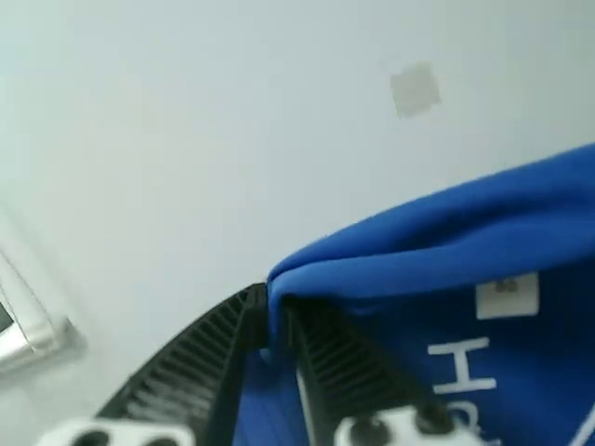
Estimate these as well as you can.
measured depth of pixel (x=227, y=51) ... 566 millimetres
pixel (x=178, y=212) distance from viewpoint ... 603 millimetres
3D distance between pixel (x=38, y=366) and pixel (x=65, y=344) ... 66 millimetres
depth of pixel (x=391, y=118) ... 572 millimetres
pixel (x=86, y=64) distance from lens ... 576 millimetres
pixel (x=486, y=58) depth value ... 550 millimetres
